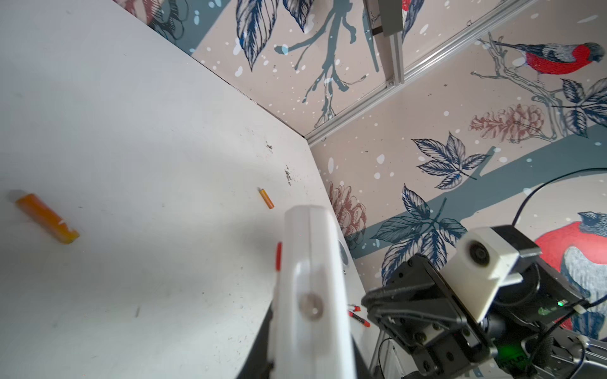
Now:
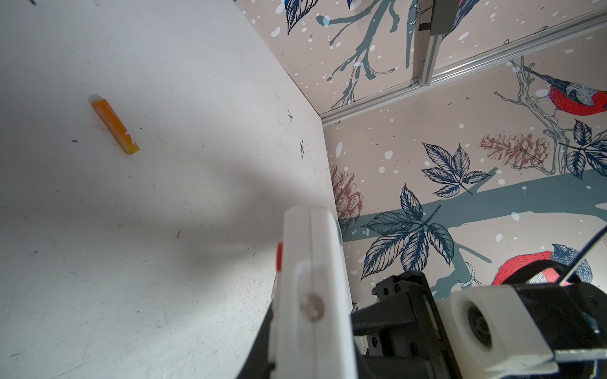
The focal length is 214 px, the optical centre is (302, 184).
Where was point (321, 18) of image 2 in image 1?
[279, 48]
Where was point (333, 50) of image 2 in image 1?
[299, 74]
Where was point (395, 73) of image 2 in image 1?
[367, 80]
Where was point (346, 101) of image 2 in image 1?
[327, 117]
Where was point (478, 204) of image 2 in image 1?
[485, 188]
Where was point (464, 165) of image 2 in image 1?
[460, 151]
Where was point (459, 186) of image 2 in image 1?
[460, 174]
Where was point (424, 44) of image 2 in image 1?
[387, 46]
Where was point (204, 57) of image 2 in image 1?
[157, 116]
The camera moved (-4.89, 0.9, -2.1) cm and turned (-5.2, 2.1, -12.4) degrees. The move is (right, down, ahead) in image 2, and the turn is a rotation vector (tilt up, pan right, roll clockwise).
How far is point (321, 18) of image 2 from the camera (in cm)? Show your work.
In image 1: (279, 48)
Lens distortion: small, but non-square pixels can throw off triangulation
Depth by eye ≈ 54.0 cm
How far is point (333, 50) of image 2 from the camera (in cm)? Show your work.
In image 1: (299, 74)
Lens distortion: small, but non-square pixels can throw off triangulation
Depth by eye ≈ 63.9 cm
